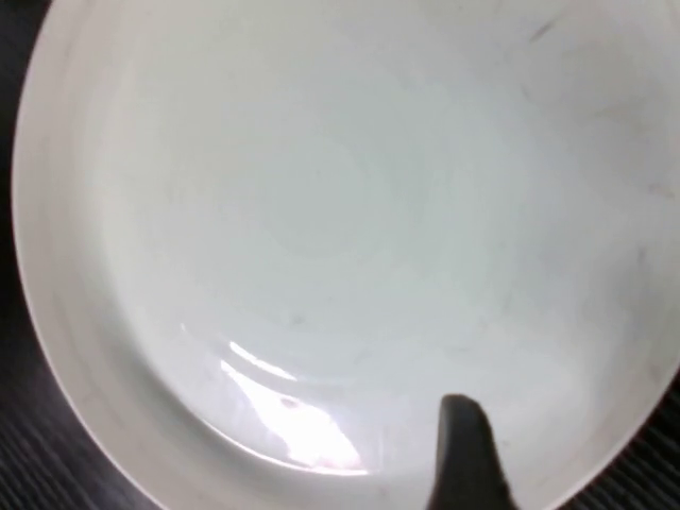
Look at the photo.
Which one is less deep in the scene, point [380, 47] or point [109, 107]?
point [380, 47]
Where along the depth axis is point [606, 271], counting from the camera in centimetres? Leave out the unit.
15.5
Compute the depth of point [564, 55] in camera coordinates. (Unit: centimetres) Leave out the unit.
15.8
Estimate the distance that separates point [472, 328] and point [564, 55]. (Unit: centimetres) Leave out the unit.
7.1
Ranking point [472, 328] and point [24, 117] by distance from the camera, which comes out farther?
point [24, 117]
